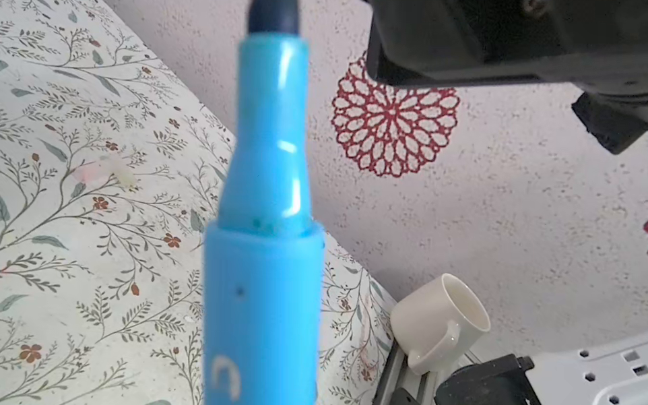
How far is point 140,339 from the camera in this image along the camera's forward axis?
0.33 meters

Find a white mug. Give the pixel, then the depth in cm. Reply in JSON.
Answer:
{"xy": [440, 319], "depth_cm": 54.5}

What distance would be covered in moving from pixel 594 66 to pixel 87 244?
37.3cm

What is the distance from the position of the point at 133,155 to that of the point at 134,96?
117mm

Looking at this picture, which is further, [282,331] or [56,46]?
[56,46]

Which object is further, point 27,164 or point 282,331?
point 27,164

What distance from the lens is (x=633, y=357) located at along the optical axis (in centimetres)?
35.2

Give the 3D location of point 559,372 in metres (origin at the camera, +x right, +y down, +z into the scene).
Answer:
(0.172, 0.121, 0.359)

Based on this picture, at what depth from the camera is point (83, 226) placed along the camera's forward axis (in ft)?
1.22

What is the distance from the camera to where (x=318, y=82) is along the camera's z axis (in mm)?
678

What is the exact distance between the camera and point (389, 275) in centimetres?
70.7

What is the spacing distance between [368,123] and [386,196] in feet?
0.33

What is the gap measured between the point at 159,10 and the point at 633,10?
77.4 cm

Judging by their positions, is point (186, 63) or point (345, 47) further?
point (186, 63)

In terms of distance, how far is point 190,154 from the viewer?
0.56 metres

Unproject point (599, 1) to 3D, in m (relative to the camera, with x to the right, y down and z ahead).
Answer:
(0.038, -0.026, 0.075)

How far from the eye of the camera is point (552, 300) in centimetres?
64.8

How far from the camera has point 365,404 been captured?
0.46 m

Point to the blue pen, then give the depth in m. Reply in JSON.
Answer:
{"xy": [261, 340], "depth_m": 0.051}
